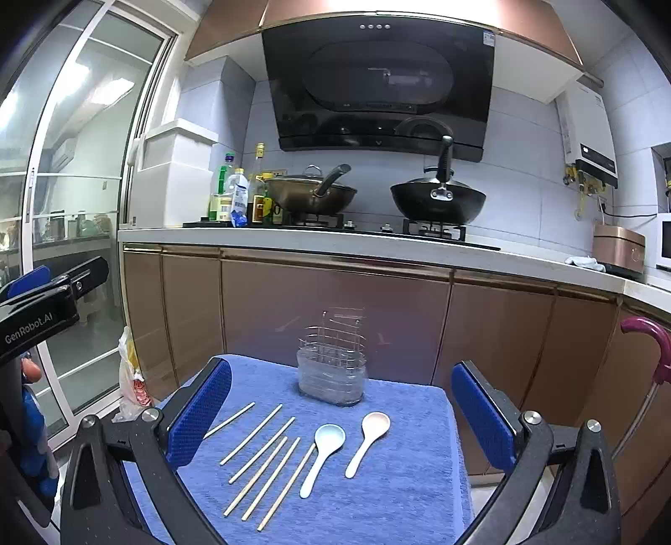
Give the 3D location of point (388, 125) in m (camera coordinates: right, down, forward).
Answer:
(0.187, -0.634, 0.871)

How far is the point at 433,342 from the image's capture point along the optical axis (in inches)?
21.97

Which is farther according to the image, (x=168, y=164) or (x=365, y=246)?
(x=168, y=164)

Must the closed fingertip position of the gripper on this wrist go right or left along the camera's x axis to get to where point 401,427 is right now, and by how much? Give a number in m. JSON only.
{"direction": "right", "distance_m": 0.113}

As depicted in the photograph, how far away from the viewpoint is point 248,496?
9.98 inches

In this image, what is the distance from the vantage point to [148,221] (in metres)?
0.660

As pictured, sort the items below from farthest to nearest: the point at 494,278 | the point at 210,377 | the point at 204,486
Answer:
the point at 494,278 > the point at 204,486 > the point at 210,377

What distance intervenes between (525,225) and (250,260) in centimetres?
113.6

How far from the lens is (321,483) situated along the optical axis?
0.297 meters

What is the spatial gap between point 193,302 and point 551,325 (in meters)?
0.981

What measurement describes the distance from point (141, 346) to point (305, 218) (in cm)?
84.1

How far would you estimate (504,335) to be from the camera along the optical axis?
52.0 cm

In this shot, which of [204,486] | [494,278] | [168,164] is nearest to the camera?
[204,486]

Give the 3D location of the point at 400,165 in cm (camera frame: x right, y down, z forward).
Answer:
(25.1, -51.8, 100.8)

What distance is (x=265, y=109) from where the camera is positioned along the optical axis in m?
1.062

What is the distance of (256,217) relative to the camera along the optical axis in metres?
0.931

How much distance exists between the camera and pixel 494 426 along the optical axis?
2.70 inches

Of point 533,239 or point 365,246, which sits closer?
point 365,246

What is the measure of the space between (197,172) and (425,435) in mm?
994

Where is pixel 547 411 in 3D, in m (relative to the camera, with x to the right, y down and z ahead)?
(0.616, 0.377, 0.520)

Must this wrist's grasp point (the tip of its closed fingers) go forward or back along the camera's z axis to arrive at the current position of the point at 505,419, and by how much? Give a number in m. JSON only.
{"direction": "back", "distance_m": 0.064}

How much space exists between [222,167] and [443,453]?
3.331ft

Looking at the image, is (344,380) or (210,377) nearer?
(210,377)

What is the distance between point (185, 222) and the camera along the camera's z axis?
28.47 inches

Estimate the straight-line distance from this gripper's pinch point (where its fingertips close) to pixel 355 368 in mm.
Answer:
371

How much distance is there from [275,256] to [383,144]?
0.712 meters

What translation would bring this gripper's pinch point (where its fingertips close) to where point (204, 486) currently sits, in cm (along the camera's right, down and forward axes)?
(-19.9, 25.3, 11.9)
